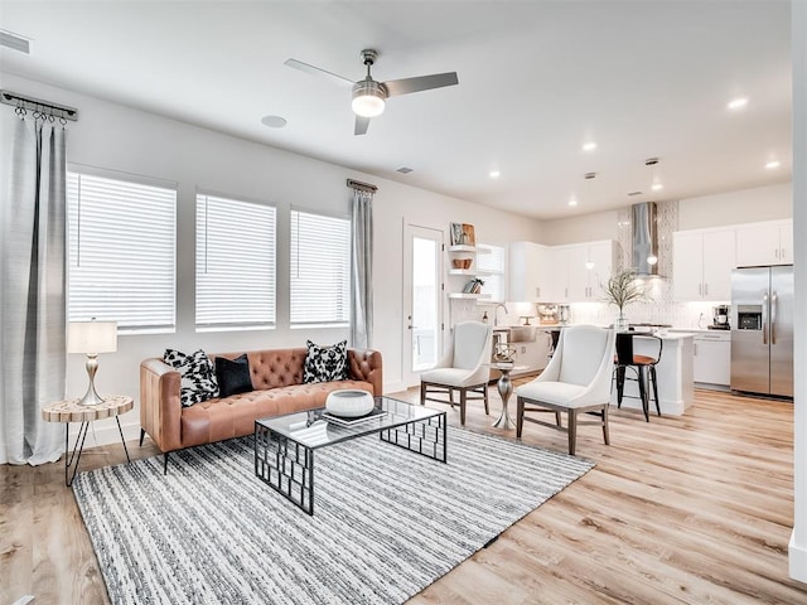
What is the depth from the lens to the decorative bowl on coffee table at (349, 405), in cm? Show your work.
Edges: (324, 404), (374, 404)
True size across the line of sight ≈ 36.2 cm
Apparent size = 374 − 324 = 50 px
Focal length ≈ 420 px
Distance from the camera = focal length × true size / apparent size = 420 × 36.2 / 50 = 304.1 cm
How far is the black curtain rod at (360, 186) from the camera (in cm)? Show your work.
Edges: (346, 183), (377, 191)
True size across the line of sight ≈ 42.0 cm
Apparent size = √((377 − 346)² + (191 − 183)²) = 32 px
Distance from the camera = focal length × true size / apparent size = 420 × 42.0 / 32 = 551.2 cm
